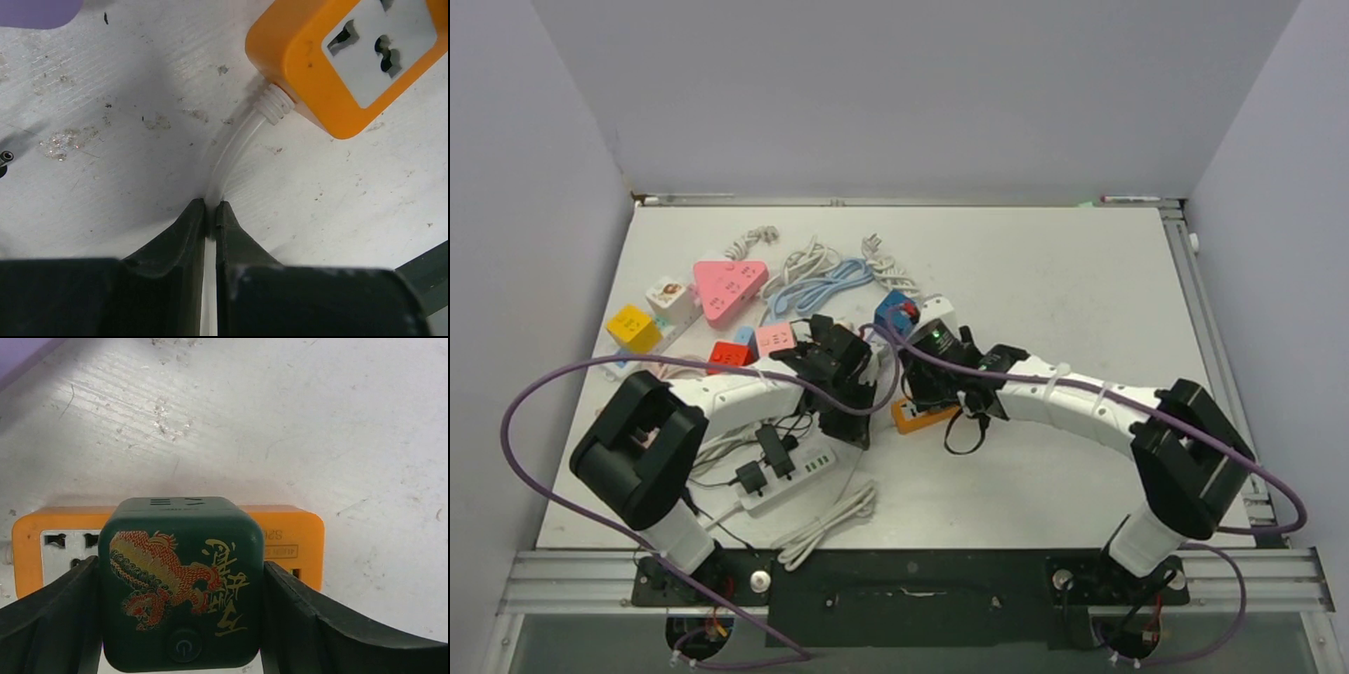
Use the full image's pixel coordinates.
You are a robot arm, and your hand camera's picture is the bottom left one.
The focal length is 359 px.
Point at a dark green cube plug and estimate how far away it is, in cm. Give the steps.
Pixel: (181, 583)
Opposite edges: (100, 585), (262, 583)
Size in pixels = √((262 - 100)² + (585 - 583)²) = 162 px
Actual size ≈ 5.3 cm
Depth = focal length · actual size / size in pixels = 359 · 5.3 / 162 = 11.7 cm
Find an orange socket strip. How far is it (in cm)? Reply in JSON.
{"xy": [291, 532], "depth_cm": 17.9}
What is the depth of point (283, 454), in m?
0.21
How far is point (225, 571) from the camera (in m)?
0.12
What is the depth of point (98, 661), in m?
0.13
